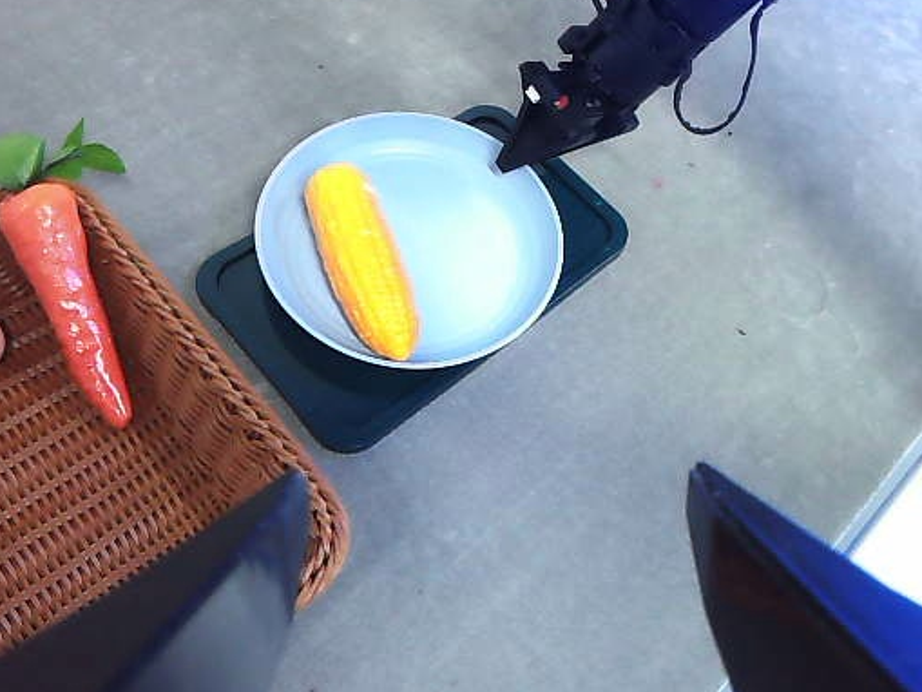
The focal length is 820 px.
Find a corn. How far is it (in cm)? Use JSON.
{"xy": [363, 261], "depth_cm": 51.7}
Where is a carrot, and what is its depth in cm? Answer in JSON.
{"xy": [67, 294], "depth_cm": 45.3}
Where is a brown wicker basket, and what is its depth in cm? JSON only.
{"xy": [73, 491], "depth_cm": 44.4}
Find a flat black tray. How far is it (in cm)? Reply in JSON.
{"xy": [316, 403], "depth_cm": 50.0}
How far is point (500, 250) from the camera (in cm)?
58.1
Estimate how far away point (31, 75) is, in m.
0.60
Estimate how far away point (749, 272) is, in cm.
61.5
